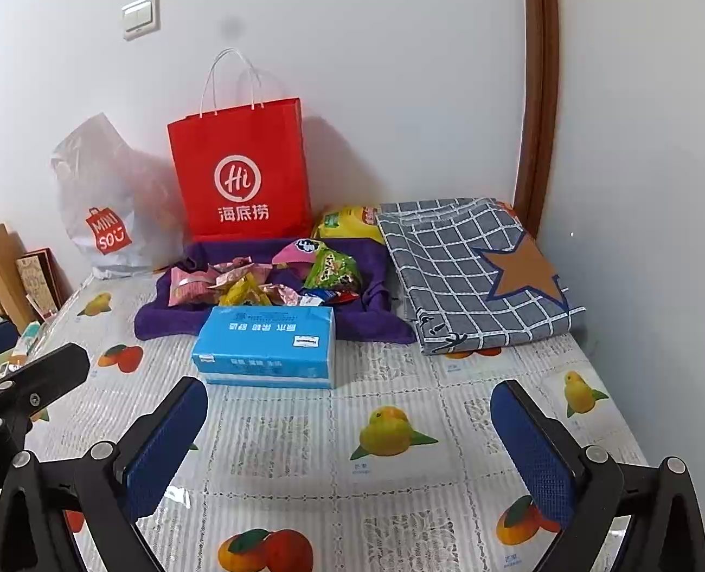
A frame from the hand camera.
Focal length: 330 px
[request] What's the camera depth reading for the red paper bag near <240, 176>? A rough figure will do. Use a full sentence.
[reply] The distance between the camera and the red paper bag near <240, 176> comes out to 52 cm.
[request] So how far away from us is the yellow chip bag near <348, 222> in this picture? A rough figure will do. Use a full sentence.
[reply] The range from the camera to the yellow chip bag near <348, 222> is 61 cm.
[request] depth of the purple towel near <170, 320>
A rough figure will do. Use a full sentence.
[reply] From where the picture was taken, the purple towel near <170, 320> is about 42 cm away.
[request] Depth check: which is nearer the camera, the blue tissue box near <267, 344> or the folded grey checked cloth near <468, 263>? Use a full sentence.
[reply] Measured from the camera, the closer of the blue tissue box near <267, 344> and the folded grey checked cloth near <468, 263> is the blue tissue box.
